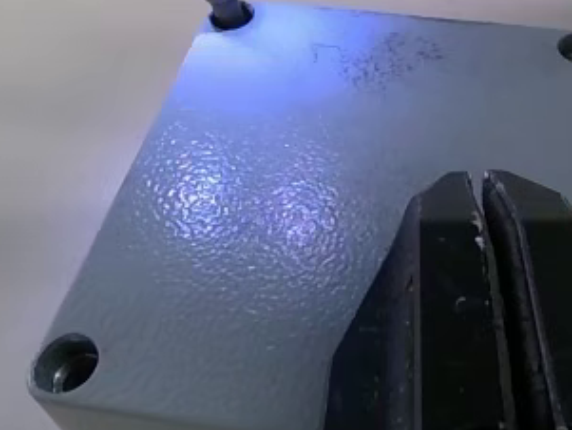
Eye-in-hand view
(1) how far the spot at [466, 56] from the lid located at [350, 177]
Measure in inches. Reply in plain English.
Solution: About 1.3 inches, straight-line.
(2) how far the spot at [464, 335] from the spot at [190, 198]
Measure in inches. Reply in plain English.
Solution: About 2.3 inches, straight-line.
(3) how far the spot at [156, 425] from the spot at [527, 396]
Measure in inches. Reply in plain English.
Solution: About 2.1 inches, straight-line.
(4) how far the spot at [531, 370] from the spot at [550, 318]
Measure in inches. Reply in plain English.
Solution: About 0.2 inches, straight-line.
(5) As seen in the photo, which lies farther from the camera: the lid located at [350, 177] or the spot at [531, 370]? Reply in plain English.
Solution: That would be the lid located at [350, 177].
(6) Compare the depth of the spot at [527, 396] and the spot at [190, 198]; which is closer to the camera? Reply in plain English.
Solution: The closer one is the spot at [527, 396].
